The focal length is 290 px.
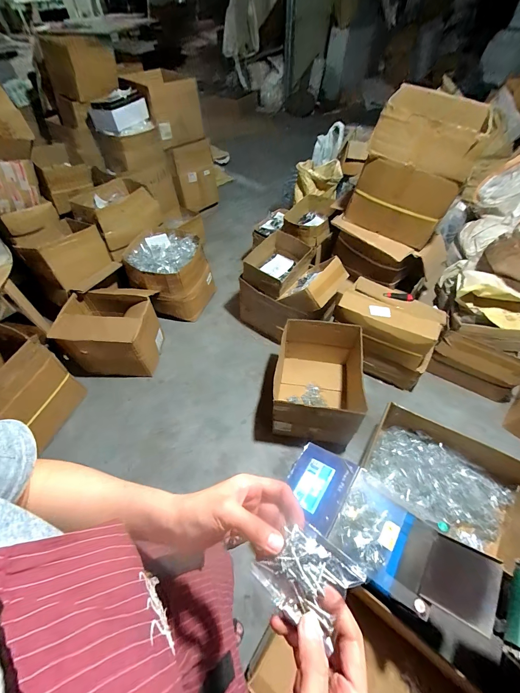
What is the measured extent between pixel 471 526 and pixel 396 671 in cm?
52.3

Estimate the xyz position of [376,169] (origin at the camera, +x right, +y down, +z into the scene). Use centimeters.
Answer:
(47.3, -71.6, 117.6)

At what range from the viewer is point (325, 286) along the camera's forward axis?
135.3 cm

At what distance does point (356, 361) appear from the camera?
1.480 m

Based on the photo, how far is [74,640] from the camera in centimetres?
19.6

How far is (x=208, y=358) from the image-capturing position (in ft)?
5.204

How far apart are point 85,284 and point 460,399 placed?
6.570 feet

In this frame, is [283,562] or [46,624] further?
[283,562]

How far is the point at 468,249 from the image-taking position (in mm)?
1683

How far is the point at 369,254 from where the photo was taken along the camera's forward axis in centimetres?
144.9

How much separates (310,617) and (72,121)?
2.210 m

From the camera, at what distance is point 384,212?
1.303 m

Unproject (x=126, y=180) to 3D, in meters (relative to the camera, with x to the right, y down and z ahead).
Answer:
(-0.735, -0.914, 1.597)

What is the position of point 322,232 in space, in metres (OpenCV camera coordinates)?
(0.333, -0.612, 1.557)

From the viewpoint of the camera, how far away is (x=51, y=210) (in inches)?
58.12

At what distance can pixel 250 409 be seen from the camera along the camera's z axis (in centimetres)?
141.9

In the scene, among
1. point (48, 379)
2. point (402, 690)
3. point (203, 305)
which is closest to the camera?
point (402, 690)

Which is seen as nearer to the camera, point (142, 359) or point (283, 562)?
point (283, 562)

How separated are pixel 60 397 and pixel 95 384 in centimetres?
21.4

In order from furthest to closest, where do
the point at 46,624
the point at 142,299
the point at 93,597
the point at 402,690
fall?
1. the point at 142,299
2. the point at 402,690
3. the point at 93,597
4. the point at 46,624

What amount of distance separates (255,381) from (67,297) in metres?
1.084

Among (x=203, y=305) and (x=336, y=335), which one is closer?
(x=336, y=335)

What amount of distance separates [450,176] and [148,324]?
1418 millimetres
